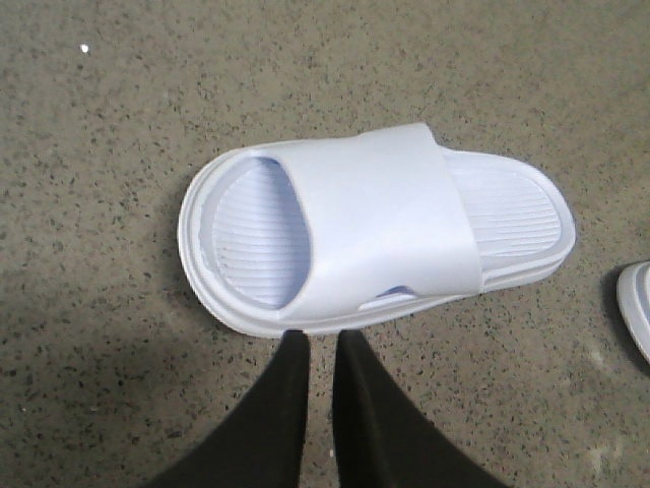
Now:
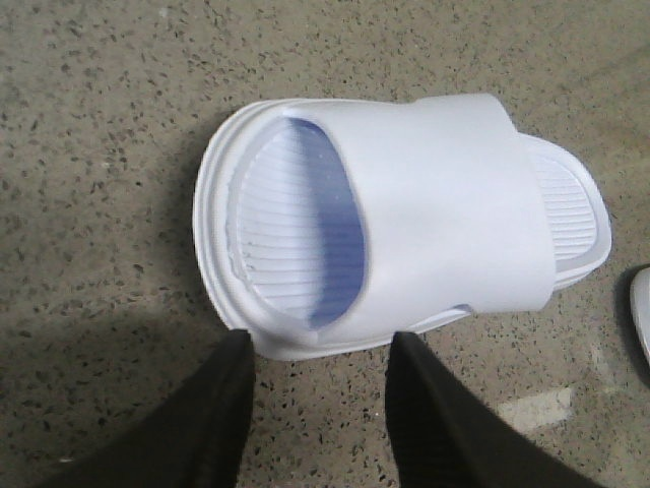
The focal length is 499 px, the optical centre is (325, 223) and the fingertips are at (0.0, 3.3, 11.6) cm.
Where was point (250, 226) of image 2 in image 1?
[225, 237]
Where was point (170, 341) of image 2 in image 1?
[172, 326]
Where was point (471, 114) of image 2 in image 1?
[400, 138]
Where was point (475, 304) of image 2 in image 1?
[413, 286]
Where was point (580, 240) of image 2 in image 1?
[543, 238]
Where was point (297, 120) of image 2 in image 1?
[264, 158]
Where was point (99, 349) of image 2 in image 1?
[118, 332]
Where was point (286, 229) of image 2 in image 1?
[258, 239]
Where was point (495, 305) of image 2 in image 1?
[432, 286]
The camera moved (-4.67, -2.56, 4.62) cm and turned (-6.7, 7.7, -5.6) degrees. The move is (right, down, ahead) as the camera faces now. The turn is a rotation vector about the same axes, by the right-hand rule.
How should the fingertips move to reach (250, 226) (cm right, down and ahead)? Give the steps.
In image 1: (225, 237)
Lens distortion: small
With the camera's turn undone = (225, 237) rotated by (6.7, -7.7, 5.6) degrees = (154, 164)
Shift in x = 154 - 250 = -96 px
Pixels from centre = 154 - 325 = -171 px
Depth = (focal length · move right - pixels from centre · move ahead) / shift = (499 · (-4.67) - (-171) · 4.62) / (-96) = (-2330.33 - (-790.02)) / (-96) = -1540.31 / (-96) = 16.0 cm
Right of the camera = (x - centre x) · depth / focal length = (250 - 325) · 16.0 / 499 = -2.4 cm
Down from the camera = (y - centre y) · depth / focal length = (226 - 223) · 16.0 / 499 = 0.1 cm
From the fingertips = (right, down, depth) - fingertips = (-2.4, 0.1, 16.0) - (0.0, 3.3, 11.6) = (-2.4, -3.2, 4.4) cm
Between the fingers? no
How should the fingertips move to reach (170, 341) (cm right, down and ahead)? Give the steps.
In image 1: (172, 326)
Lens distortion: small
With the camera's turn undone = (172, 326) rotated by (6.7, -7.7, 5.6) degrees = (91, 251)
Shift in y = 251 - 341 = -90 px
Pixels from centre = 251 - 223 = 28 px
Depth = (focal length · move down - pixels from centre · move ahead) / shift = (499 · (-2.56) - 28 · 4.62) / (-90) = (-1277.44 - 129.36) / (-90) = -1406.8 / (-90) = 15.6 cm
Right of the camera = (x - centre x) · depth / focal length = (170 - 325) · 15.6 / 499 = -4.8 cm
Down from the camera = (y - centre y) · depth / focal length = (341 - 223) · 15.6 / 499 = 3.7 cm
From the fingertips = (right, down, depth) - fingertips = (-4.8, 3.7, 15.6) - (0.0, 3.3, 11.6) = (-4.8, 0.4, 4.0) cm
Between the fingers? no
